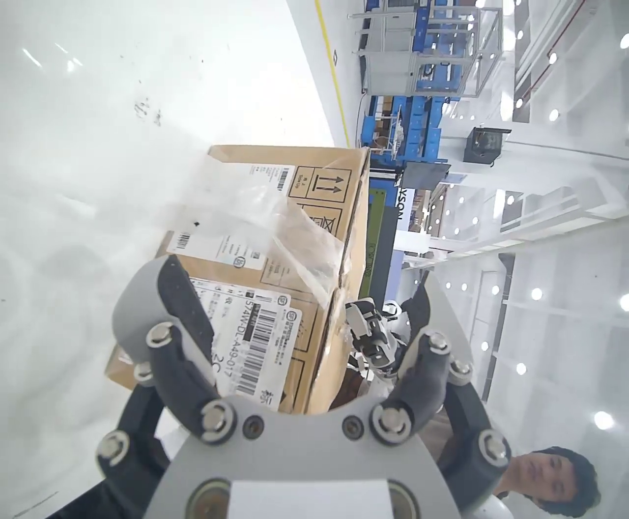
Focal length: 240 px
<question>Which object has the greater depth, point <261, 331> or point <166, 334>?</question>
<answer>Point <261, 331>.</answer>
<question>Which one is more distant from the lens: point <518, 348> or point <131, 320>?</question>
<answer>Point <518, 348>.</answer>
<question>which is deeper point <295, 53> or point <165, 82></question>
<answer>Point <295, 53>.</answer>
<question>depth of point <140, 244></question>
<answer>190 mm.</answer>
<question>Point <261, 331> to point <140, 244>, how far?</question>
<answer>127 mm.</answer>
